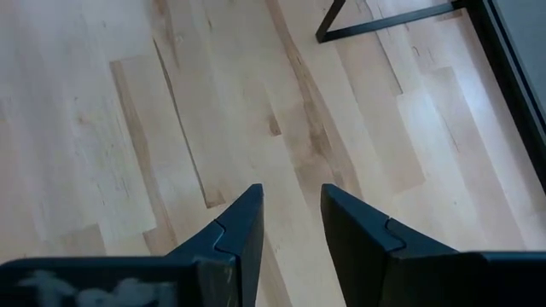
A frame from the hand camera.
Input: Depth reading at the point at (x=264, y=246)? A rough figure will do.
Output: Around 0.25 m.
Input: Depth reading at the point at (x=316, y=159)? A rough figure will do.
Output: Around 0.27 m.
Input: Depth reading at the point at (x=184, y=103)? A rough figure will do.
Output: Around 0.25 m.
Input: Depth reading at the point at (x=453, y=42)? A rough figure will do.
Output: Around 0.32 m.
